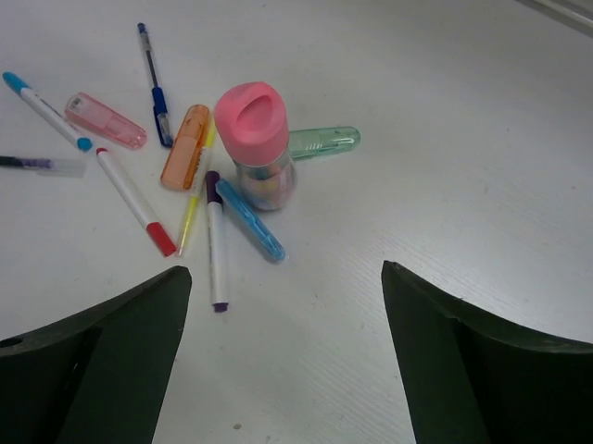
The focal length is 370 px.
Is the arm lined up on the yellow pencil, give or take 5 centimeters? Write 1 for yes and 0 for no.
0

Which sits nearest the claw tips: the round pink cap or the light blue marker at (x=232, y=198)?
the round pink cap

Gripper needs to go left or right to reach the red-tipped white pen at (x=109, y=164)?
left

Would a 8.3 centimeters advance of the TCP along its approach vector fall short of the yellow pencil? Write 1 for yes and 0 for no.
1

The red-tipped white pen: still ahead of the fingertips after they advance 30 centimeters in the direction they face? Write 1 for yes and 0 for no.
0

